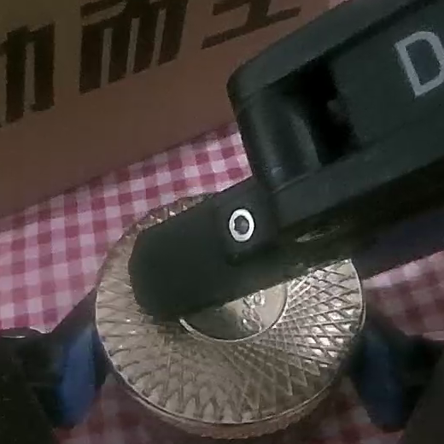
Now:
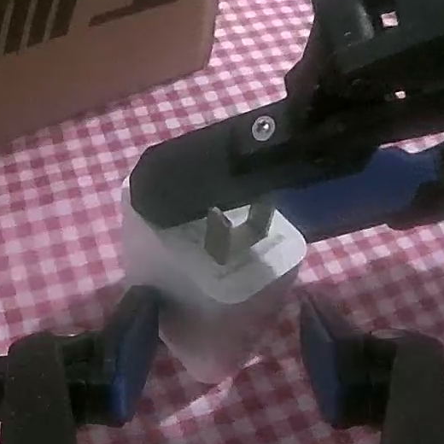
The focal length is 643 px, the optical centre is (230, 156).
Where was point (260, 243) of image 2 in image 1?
moved
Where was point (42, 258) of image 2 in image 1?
hidden
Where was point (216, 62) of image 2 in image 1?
hidden
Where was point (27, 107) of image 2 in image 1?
[140, 133]
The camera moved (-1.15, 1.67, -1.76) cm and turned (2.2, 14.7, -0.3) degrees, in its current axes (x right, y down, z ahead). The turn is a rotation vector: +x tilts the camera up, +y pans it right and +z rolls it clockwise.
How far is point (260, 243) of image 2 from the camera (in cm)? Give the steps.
Same point in image 1: it moved, so can't triangulate
Depth by eye: about 14.0 cm
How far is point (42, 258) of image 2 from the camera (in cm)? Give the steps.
Same point in image 1: hidden, so can't triangulate
Depth by eye: about 18.6 cm
